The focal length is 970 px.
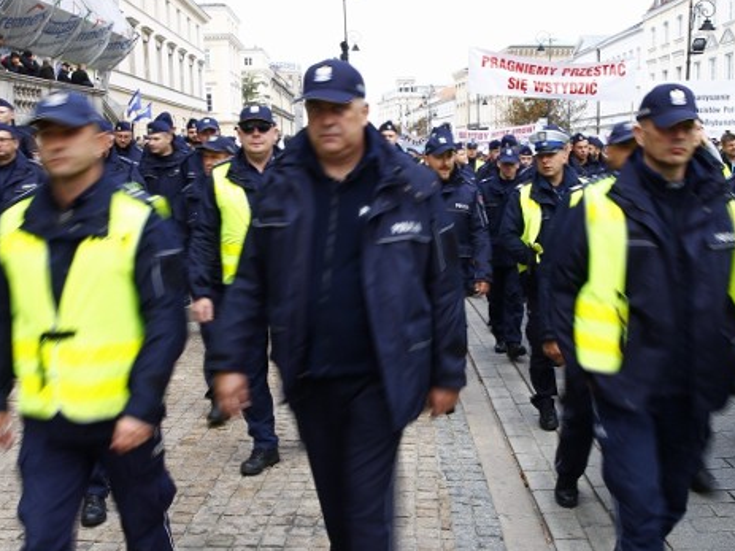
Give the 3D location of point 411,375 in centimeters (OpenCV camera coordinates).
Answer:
(15, 34, 330)

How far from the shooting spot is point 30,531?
10.4ft

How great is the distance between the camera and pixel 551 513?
5.20 metres

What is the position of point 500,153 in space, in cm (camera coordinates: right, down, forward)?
(142, -130, 1027)

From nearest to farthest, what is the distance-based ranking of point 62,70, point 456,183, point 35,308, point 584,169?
point 35,308 < point 456,183 < point 584,169 < point 62,70

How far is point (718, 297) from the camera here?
3.49 meters

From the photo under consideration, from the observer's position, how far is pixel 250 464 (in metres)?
5.93

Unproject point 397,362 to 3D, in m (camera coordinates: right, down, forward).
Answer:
(0.10, 0.29, 3.23)

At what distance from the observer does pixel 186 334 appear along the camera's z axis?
142 inches

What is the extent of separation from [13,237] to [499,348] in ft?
23.7

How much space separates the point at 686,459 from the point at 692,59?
50308 millimetres

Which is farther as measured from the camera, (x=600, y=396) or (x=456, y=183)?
(x=456, y=183)

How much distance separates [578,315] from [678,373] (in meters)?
0.42

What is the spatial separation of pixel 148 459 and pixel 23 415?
0.45m

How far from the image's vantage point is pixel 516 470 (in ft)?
19.7

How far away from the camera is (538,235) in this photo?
7571 mm

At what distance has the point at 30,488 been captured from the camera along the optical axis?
10.6 feet

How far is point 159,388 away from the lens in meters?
3.28

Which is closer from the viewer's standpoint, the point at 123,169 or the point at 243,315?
the point at 243,315

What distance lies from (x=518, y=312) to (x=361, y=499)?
646 centimetres

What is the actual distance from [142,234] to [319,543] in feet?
7.03

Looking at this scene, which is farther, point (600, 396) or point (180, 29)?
point (180, 29)

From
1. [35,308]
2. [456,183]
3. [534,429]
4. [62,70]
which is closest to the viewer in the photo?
[35,308]
